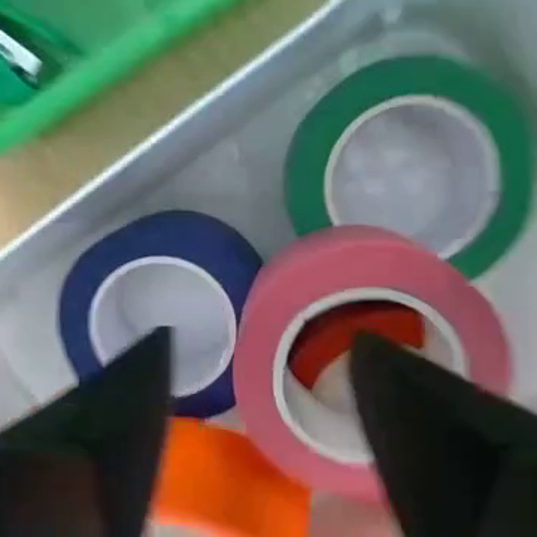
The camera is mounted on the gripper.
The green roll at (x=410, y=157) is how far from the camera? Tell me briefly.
Looks like 4.9 inches.
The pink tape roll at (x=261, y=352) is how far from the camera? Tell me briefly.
Looks like 4.2 inches.
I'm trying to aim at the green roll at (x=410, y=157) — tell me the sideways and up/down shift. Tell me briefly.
Adjust 1.5 inches right and 1.5 inches up.
